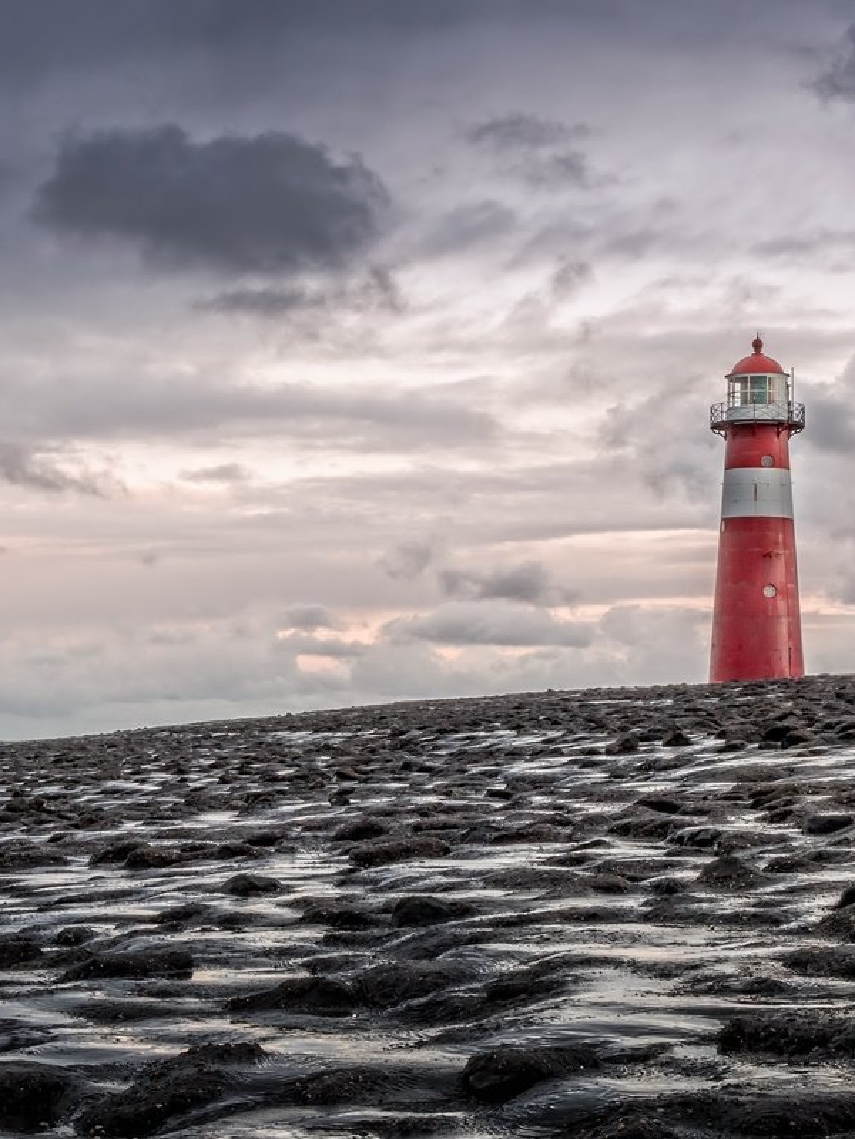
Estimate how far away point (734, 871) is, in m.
7.496
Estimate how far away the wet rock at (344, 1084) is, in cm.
420.7
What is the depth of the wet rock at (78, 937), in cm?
732.8
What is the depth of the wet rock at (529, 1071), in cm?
415.6
